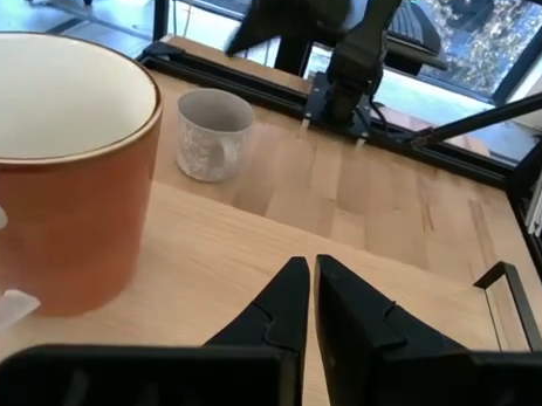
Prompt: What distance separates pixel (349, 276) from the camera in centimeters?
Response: about 8.7 centimeters

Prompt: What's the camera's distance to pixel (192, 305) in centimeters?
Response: about 23.4 centimeters

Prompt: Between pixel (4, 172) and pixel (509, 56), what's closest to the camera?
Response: pixel (4, 172)

